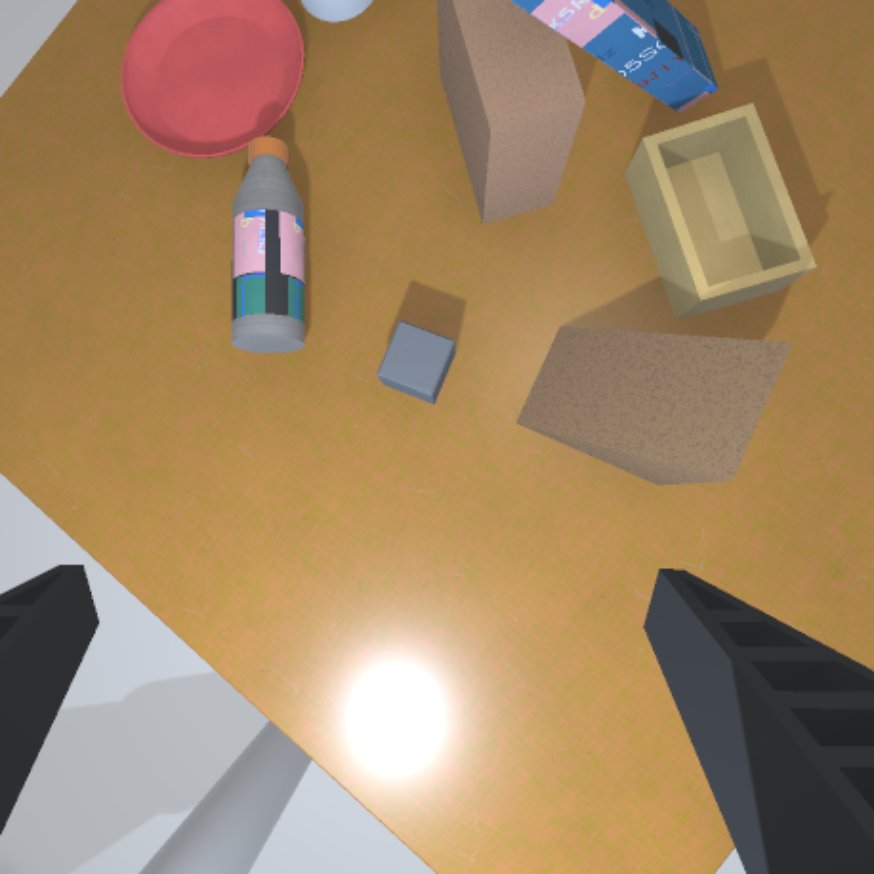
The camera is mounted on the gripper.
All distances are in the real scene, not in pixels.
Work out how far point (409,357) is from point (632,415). 146 millimeters
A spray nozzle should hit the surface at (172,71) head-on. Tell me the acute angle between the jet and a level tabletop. 90°
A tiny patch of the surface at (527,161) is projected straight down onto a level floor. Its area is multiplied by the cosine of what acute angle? 90°
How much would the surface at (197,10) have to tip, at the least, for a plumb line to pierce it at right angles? 28°
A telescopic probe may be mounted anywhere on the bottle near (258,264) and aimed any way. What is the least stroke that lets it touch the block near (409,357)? 62 millimeters
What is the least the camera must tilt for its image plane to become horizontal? 6°
